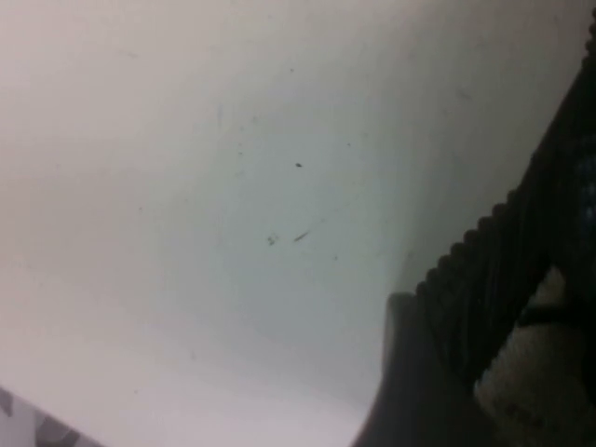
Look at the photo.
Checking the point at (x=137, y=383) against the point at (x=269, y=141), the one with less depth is the point at (x=269, y=141).
